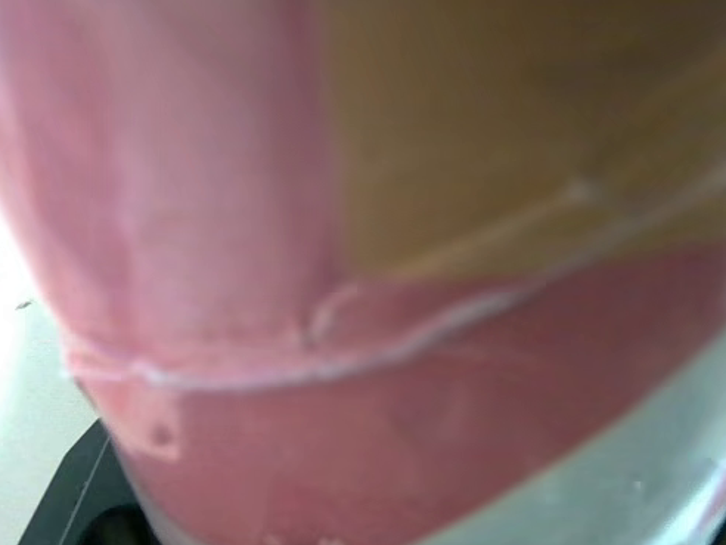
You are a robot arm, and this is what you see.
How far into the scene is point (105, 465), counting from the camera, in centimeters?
7.1

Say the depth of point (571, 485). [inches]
3.7

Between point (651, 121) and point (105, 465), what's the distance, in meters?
0.123

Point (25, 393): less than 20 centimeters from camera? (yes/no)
Yes

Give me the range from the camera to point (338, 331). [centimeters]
11.6

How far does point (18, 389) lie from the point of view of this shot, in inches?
4.8

